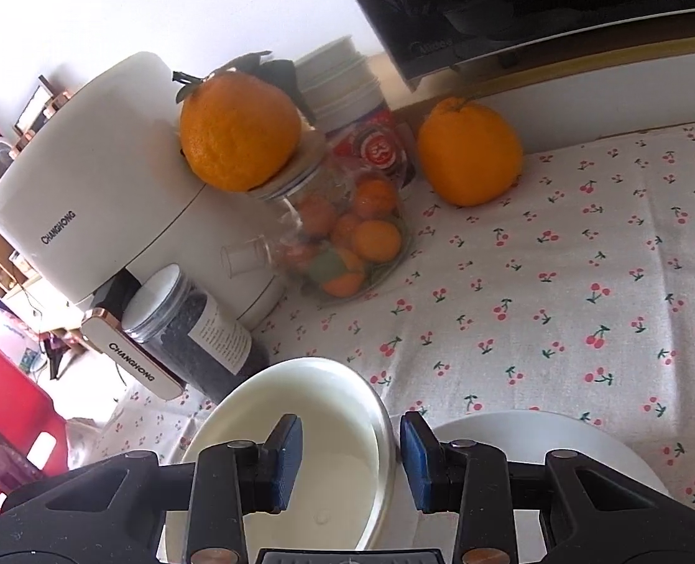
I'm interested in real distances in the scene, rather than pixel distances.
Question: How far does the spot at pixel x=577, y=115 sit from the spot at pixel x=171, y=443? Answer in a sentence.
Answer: My estimate is 51.4 cm.

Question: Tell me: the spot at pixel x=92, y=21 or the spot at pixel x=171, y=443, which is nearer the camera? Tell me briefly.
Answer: Going with the spot at pixel x=171, y=443.

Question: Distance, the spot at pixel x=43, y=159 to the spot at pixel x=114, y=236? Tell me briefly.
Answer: Close to 9.7 cm.

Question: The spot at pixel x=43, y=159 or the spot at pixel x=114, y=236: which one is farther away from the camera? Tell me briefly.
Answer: Probably the spot at pixel x=114, y=236.

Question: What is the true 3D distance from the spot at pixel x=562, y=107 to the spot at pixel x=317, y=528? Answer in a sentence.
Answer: My estimate is 42.5 cm.

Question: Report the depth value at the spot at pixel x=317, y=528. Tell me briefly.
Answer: Approximately 16.2 cm.

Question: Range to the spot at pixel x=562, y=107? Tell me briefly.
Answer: Roughly 40.1 cm from the viewpoint.

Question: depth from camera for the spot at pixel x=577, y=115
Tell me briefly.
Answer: 40.0 cm or so.

